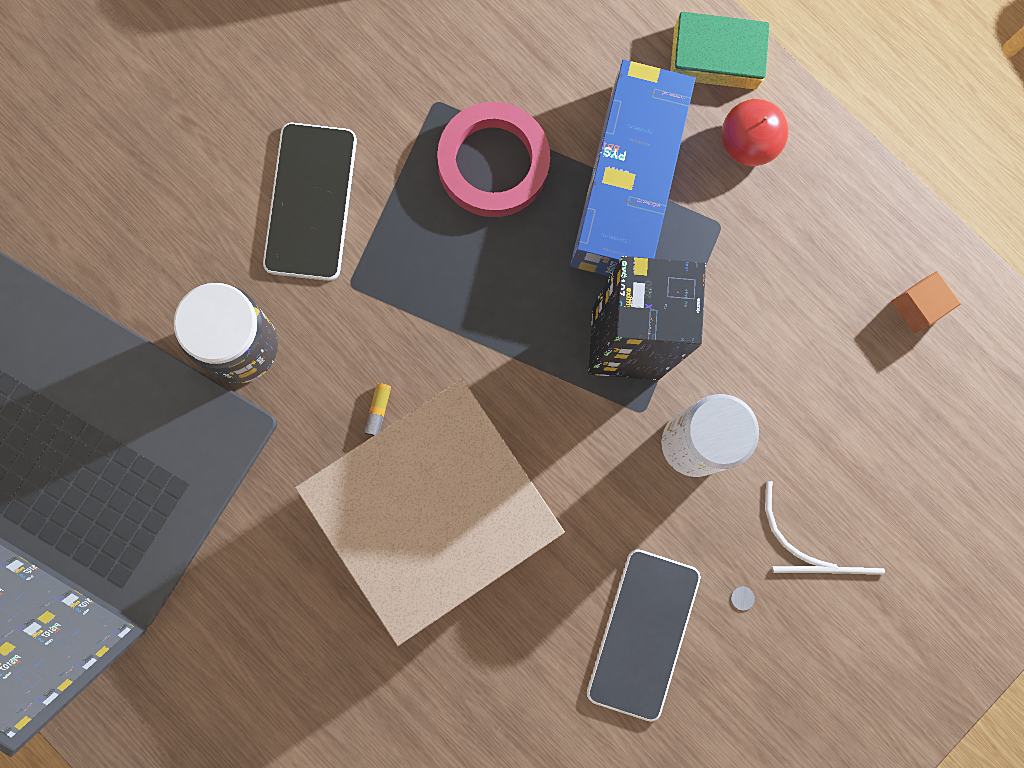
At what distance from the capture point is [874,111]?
2105mm

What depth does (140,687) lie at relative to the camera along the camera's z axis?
1066 mm

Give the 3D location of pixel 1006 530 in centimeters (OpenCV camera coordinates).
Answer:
(48.6, 14.4, 112.9)

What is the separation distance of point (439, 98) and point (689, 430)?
0.431 m

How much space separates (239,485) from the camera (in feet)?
3.589

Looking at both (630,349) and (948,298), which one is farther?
(948,298)

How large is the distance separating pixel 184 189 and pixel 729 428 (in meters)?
0.579

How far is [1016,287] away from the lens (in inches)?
45.86

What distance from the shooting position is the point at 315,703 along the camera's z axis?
1.072 metres

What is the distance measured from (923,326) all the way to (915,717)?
37.7 cm

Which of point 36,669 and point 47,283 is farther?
point 47,283

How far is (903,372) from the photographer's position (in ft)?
3.760

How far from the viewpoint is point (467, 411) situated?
1027 mm

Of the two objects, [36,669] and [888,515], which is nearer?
[36,669]

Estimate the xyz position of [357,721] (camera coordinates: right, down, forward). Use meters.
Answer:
(-0.144, 0.315, 1.072)

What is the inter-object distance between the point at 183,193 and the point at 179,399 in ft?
0.680

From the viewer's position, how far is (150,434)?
108.8cm
